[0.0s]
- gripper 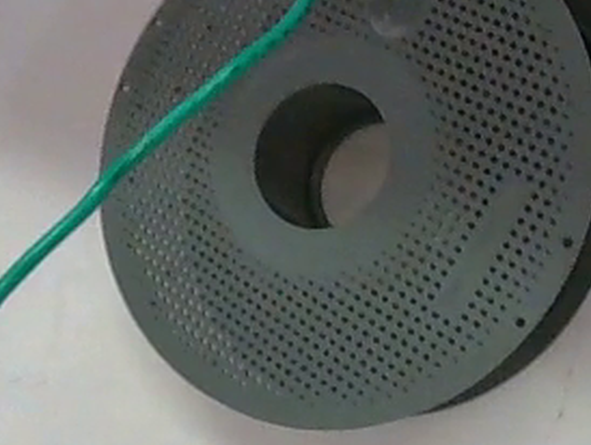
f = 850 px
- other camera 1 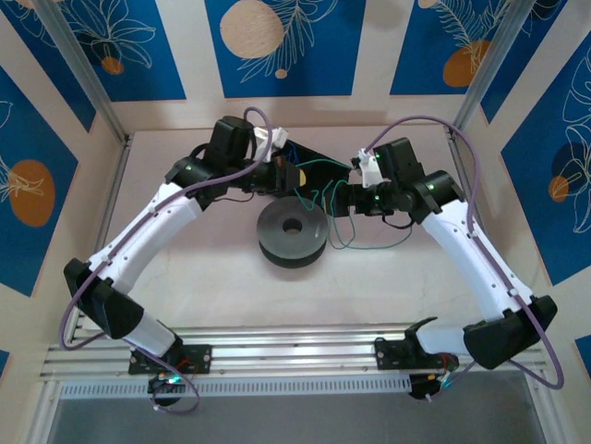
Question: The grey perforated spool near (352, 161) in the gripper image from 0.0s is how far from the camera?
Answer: ~15.0 inches.

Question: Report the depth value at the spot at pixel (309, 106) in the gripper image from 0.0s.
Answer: ~13.3 inches.

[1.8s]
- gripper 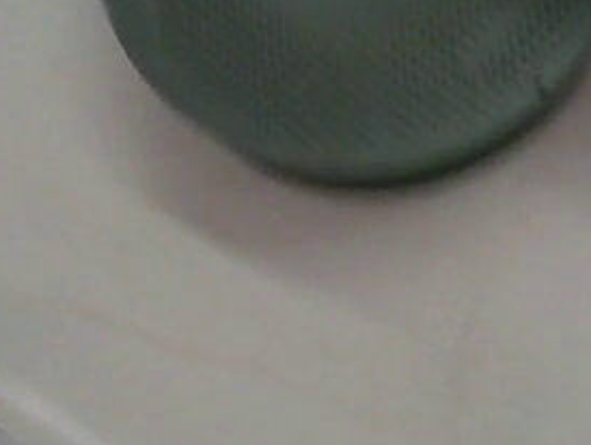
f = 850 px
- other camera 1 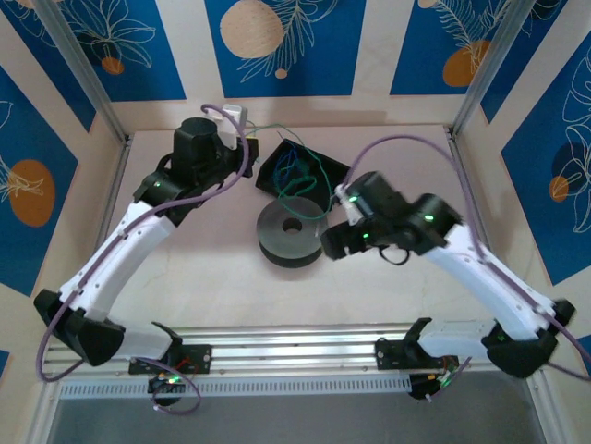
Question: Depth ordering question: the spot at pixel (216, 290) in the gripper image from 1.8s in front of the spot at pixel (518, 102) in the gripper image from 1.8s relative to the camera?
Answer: No.

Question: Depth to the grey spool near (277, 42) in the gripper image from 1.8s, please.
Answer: ~12.0 inches.

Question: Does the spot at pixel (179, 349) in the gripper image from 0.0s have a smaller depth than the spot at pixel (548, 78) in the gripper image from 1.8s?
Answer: No.

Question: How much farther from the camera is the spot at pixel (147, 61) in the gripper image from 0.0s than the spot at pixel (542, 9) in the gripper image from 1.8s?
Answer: 2.7 inches.

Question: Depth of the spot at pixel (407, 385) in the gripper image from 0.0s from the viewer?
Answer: ~11.4 inches.

